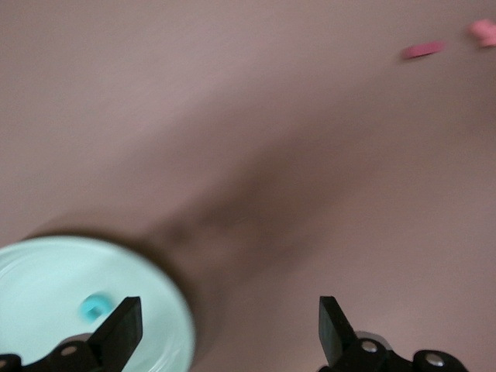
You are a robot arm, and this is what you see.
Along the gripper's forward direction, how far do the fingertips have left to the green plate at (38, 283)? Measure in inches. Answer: 3.1 in
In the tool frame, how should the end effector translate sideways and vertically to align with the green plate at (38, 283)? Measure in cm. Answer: Left: 16.5 cm / down: 2.2 cm
